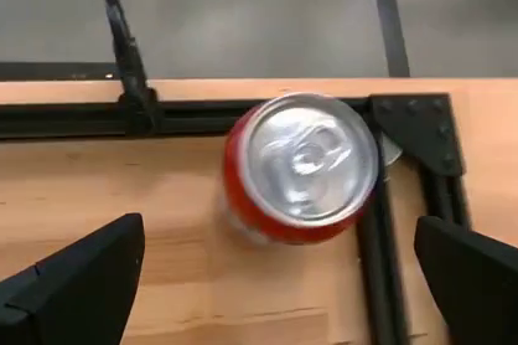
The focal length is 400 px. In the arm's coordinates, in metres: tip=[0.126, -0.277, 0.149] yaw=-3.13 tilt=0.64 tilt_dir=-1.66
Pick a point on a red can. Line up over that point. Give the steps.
Red can: at (303, 180)
Spot straight below the gripper: (247, 257)
Offset right in the image ≈ 0.025 m
Offset up in the image ≈ 0.039 m
Image right, in the arm's axes = (cos(yaw), sin(yaw)) = (cos(-3.13), sin(-3.13)) = (-1.000, -0.012)
Image up, in the arm's axes = (-sin(yaw), cos(yaw)) = (0.012, -1.000)
Move = offset right · image right + offset up · image up = 0.025 · (-1.000, -0.012) + 0.039 · (0.012, -1.000) = (-0.025, -0.039) m
Goal = tip + move = (0.126, -0.277) + (-0.025, -0.039) = (0.101, -0.316) m
Length of the move = √((-0.025)² + (-0.039)²) = 0.046 m
Lined up to begin with (within 0.02 m)? 0.046 ≥ 0.02, so no
